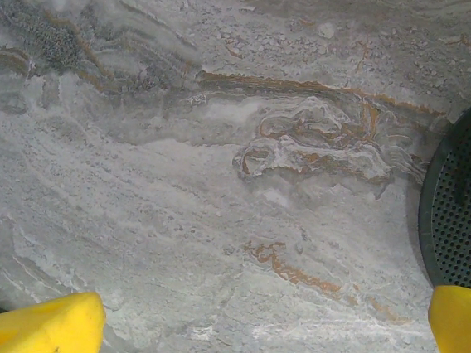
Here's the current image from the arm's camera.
hand lateral shift for the black perforated spool at (449, 209)	12 centimeters right
the black perforated spool at (449, 209) ahead of fingertips along the gripper's axis	12 centimeters
